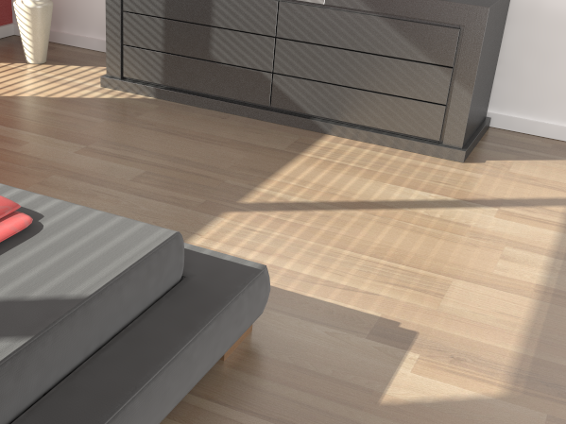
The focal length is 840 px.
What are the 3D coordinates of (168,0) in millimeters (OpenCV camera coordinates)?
(-503, -925, 3729)

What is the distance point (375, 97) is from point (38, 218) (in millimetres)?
1911

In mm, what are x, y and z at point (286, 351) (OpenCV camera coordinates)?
(9, 346, 2059)

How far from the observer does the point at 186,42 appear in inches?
148

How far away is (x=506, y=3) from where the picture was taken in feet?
11.8

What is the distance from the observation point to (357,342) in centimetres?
213

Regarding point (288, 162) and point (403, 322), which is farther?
point (288, 162)

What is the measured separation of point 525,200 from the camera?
312cm

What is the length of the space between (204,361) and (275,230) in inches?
37.2

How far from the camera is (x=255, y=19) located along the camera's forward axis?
3.60 m

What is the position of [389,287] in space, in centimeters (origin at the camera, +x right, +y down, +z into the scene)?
(31, 22, 241)

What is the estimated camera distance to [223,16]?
3.65 meters

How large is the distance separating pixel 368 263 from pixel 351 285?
16 cm

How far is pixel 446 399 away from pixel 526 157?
73.7 inches

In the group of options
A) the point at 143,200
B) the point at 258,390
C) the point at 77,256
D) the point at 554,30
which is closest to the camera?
the point at 77,256

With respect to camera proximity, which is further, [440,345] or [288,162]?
[288,162]

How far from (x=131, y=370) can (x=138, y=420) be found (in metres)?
0.10

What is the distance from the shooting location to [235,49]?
3682 mm

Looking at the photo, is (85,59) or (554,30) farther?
(85,59)

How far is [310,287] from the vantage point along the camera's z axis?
7.78ft

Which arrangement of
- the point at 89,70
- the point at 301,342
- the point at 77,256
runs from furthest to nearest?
the point at 89,70, the point at 301,342, the point at 77,256

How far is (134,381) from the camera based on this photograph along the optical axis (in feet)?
5.19

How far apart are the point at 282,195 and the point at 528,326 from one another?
1025 millimetres
